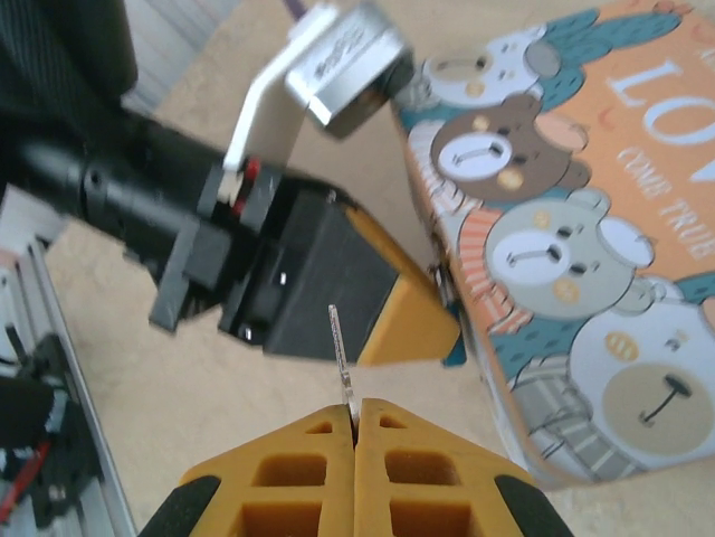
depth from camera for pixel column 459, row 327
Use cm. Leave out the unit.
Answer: 16.9
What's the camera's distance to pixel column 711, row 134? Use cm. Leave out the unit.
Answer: 14.8
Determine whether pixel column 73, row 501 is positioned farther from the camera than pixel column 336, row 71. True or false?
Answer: True.
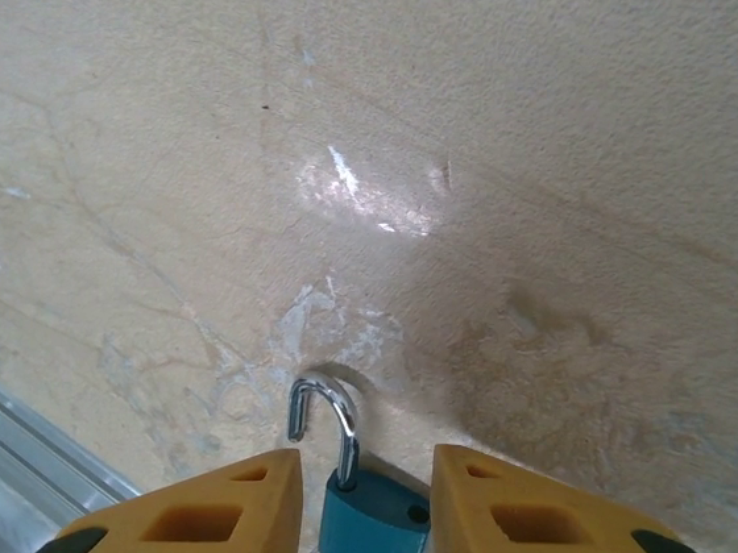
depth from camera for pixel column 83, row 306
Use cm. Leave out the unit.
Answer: 15.2
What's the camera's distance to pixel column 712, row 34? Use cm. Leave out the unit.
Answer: 6.1
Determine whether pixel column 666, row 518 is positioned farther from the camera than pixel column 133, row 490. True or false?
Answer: False.
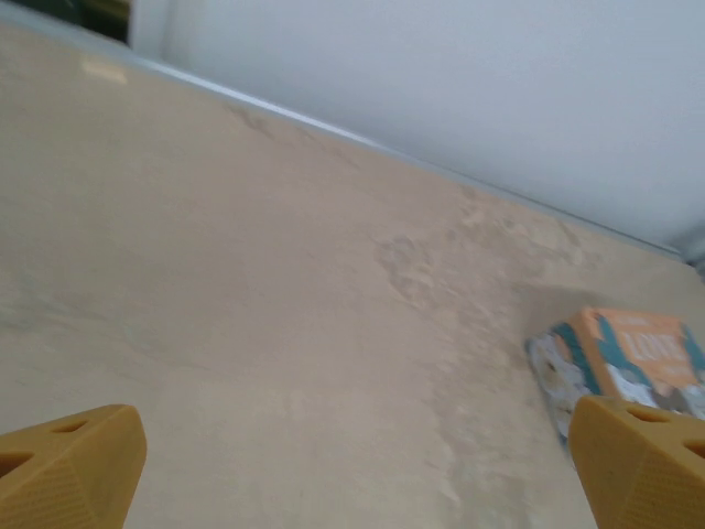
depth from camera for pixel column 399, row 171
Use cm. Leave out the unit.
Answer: 49.5
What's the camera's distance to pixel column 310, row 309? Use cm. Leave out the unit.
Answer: 33.9
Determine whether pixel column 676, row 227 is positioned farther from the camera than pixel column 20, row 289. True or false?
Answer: True.
